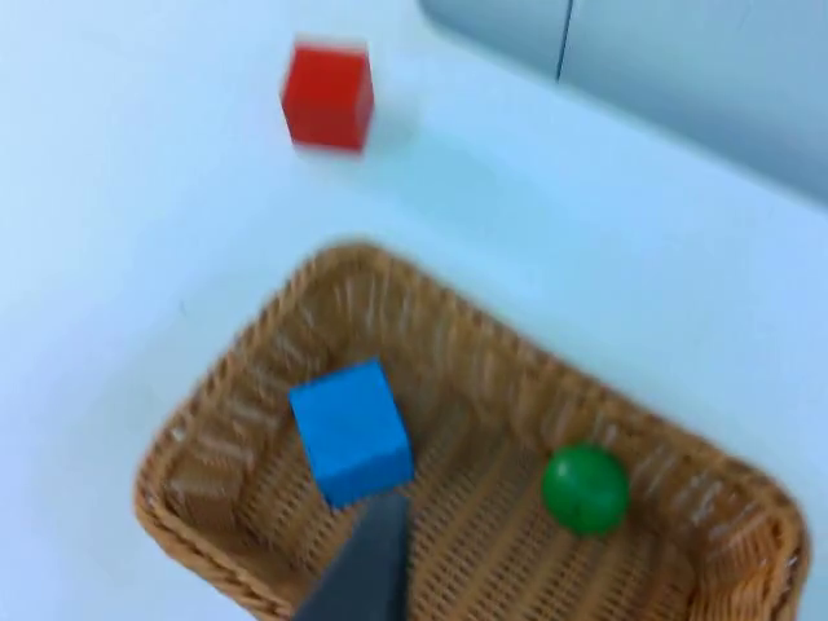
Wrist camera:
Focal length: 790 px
Does a 0.9 inches opening suffice to grasp the green ball across its width?
Answer:
no
How far off is the basket from whoever took this picture (inches)?
Answer:
15.8 inches
How far does the blue cube lie from the point of view of this shot (inches)?
Answer:
15.4 inches
In this picture, how far from the camera is the green ball (inches)?
Answer:
15.4 inches
